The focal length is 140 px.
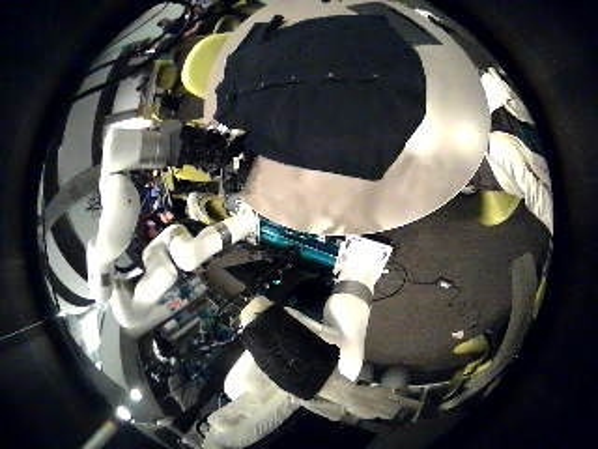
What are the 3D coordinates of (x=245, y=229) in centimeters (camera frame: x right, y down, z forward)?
(-18.7, 3.2, 52.4)

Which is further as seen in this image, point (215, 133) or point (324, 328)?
point (215, 133)

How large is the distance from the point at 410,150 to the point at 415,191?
0.08 meters

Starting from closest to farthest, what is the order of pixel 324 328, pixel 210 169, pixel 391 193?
1. pixel 324 328
2. pixel 391 193
3. pixel 210 169

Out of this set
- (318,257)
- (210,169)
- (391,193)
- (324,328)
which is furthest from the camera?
(318,257)

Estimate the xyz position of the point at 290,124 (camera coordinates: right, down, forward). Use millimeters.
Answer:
(-9, -225, 290)

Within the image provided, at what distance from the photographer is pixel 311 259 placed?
481mm

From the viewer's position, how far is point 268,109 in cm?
30.1

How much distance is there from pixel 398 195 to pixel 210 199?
1.79 m

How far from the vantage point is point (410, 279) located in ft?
3.00

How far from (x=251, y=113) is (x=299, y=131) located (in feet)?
0.57

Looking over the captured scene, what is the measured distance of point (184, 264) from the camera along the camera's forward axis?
1.101 feet

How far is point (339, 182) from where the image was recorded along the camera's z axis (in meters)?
0.29

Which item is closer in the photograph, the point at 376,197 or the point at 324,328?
the point at 324,328

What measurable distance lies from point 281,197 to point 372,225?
0.24 meters

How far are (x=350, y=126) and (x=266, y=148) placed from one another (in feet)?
0.70

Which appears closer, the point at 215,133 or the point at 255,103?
the point at 215,133

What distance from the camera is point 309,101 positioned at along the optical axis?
0.810ft

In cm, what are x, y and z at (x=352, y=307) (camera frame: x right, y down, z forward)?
(10.3, 15.5, 21.7)

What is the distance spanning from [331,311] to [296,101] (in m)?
0.45

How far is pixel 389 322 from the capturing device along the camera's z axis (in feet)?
3.73

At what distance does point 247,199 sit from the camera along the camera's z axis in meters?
0.46

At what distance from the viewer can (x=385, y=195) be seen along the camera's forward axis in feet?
0.80
